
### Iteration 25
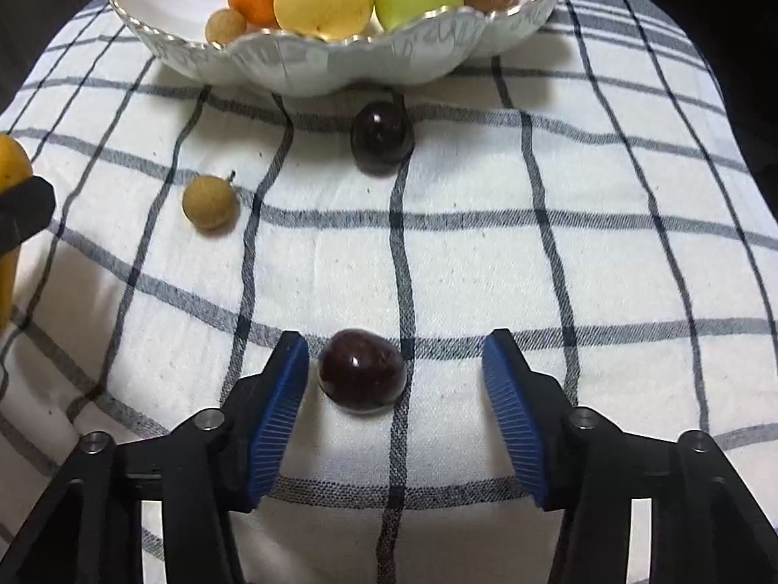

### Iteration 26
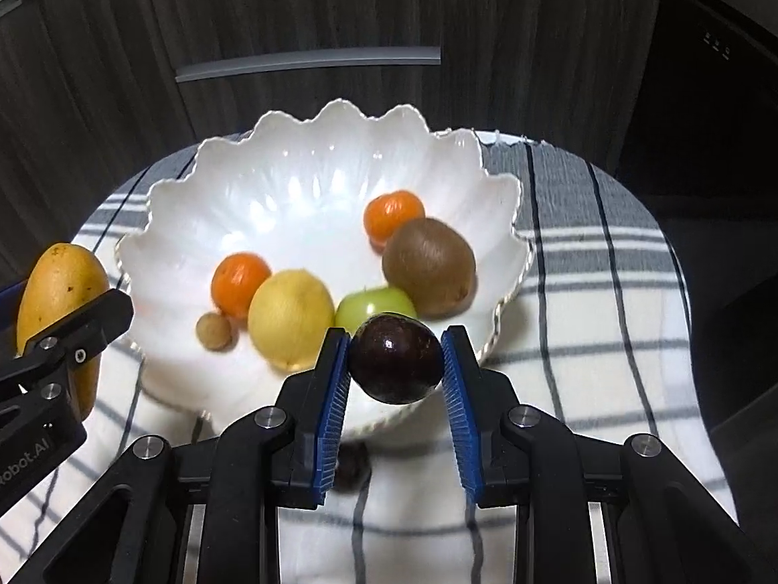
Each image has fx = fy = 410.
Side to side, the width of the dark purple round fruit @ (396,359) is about 1.0 inches.
